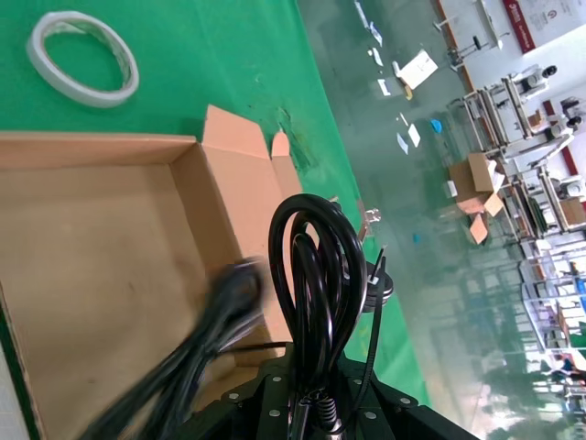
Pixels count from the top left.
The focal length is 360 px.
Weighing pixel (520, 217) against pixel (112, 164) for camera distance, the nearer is pixel (112, 164).
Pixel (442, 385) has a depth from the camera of two hundred eighty-three centimetres.
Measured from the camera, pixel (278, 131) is fifty-six centimetres away.
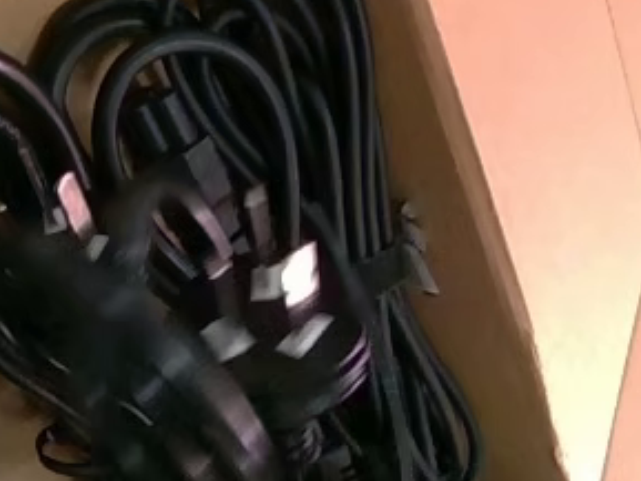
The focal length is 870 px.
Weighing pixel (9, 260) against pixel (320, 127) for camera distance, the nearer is pixel (9, 260).
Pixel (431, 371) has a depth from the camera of twenty-seven centimetres.
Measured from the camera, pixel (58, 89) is nineteen centimetres away.
